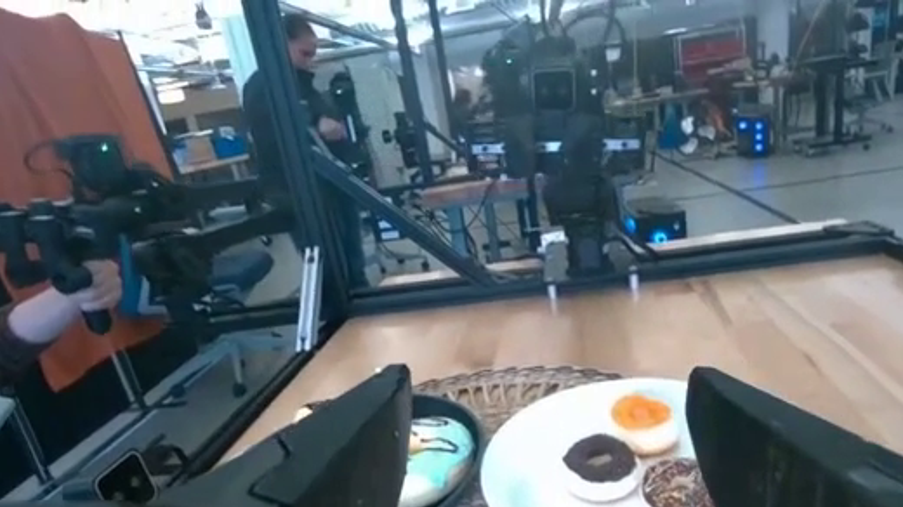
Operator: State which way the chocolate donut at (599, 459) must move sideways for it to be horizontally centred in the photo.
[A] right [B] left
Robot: [B]
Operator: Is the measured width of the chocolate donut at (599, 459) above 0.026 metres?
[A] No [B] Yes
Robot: [B]
